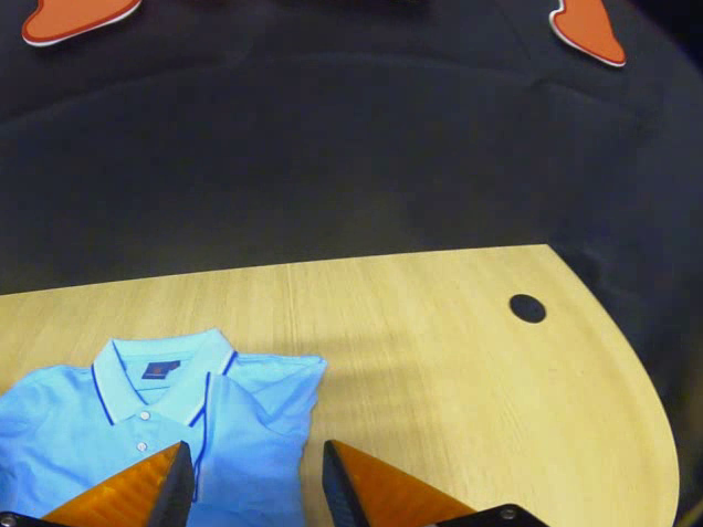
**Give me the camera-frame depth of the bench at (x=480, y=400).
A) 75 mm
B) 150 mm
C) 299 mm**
C

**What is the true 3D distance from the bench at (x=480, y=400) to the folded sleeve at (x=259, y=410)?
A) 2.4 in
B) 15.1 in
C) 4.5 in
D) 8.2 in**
D

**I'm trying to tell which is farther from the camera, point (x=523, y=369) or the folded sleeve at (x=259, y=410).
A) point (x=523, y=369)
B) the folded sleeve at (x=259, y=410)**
A

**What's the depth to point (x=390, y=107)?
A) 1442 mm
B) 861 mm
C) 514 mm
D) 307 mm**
D

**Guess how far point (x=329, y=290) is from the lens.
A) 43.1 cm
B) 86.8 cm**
A

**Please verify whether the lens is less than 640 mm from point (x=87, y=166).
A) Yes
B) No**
A

